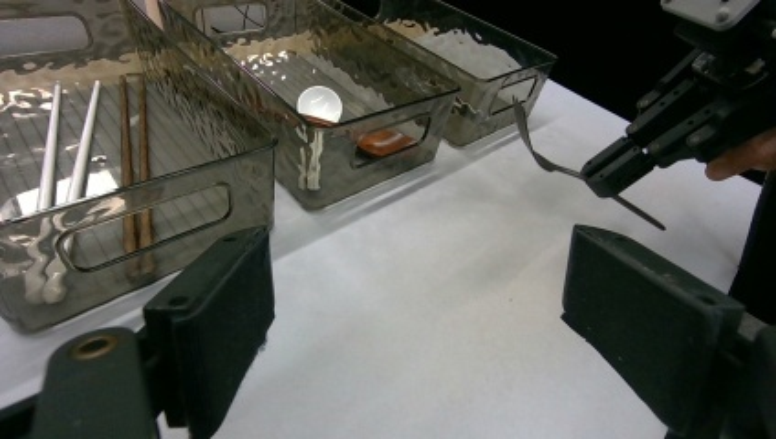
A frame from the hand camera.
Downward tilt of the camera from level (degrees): 44 deg
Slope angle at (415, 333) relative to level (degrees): 0 deg
